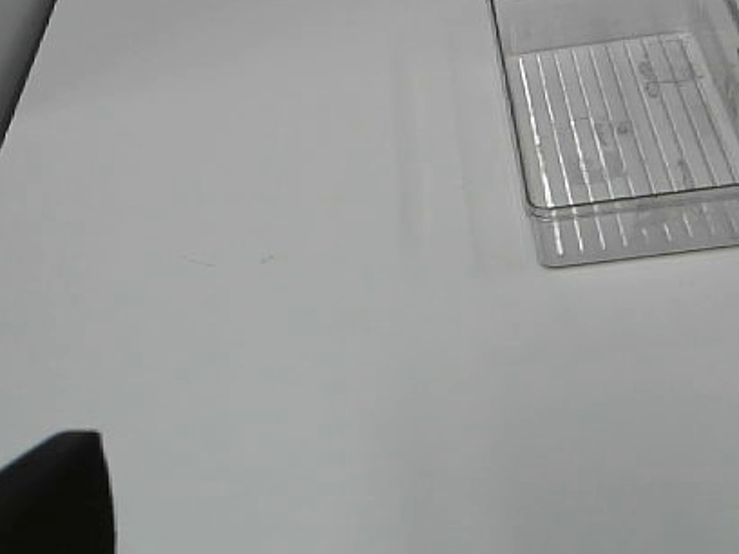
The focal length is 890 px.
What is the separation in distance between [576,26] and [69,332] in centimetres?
34.3

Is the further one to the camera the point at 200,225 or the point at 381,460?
the point at 200,225

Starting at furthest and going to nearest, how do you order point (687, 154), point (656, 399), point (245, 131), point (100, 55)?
point (100, 55) → point (245, 131) → point (687, 154) → point (656, 399)

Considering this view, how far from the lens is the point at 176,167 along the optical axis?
21.04 inches

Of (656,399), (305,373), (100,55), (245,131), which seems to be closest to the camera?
(656,399)

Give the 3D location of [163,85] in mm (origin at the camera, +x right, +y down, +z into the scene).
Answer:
(-132, -123, 586)

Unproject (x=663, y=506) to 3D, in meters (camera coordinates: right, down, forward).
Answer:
(0.119, 0.093, 0.360)

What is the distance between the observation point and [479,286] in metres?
0.45

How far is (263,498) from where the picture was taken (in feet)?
1.29

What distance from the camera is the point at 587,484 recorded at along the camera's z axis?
0.37 metres

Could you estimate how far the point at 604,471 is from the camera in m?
0.37

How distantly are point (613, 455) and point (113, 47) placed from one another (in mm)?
435

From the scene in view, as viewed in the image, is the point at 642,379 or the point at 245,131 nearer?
the point at 642,379

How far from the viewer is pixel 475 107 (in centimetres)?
52.9

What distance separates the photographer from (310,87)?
563 mm

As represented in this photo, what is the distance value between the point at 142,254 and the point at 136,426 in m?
0.11

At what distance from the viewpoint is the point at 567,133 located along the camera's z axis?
504mm

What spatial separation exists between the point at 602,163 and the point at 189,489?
272mm

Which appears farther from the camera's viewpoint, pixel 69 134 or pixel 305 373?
pixel 69 134

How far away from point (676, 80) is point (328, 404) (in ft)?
0.93

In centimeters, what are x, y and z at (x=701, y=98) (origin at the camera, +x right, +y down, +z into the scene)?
(19.2, -10.3, 50.5)

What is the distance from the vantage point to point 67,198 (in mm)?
532

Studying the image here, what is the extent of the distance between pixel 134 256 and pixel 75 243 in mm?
38
